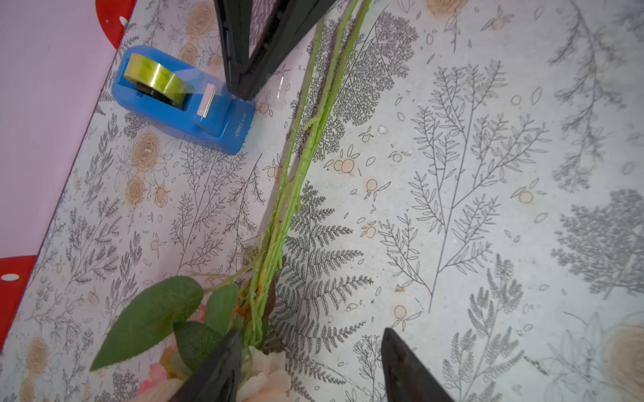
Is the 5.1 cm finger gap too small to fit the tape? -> No.
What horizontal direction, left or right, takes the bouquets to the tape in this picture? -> Left.
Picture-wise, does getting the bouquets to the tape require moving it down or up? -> Up.
